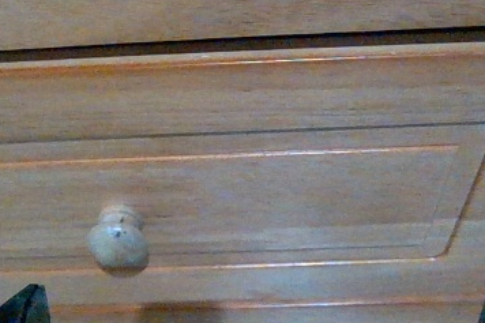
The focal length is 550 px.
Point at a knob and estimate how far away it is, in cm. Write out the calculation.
Position in the image: (116, 241)
Endpoints: (87, 237), (145, 237)
Apparent size = 145 - 87 = 58 px
Physical size ~ 2.6 cm
Depth = focal length * physical size / apparent size = 550 * 2.6 / 58 = 24.7 cm
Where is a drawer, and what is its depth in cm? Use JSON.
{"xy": [297, 188], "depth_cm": 22.6}
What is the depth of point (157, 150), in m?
0.212
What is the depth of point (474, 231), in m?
0.245
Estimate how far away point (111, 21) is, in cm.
17.2
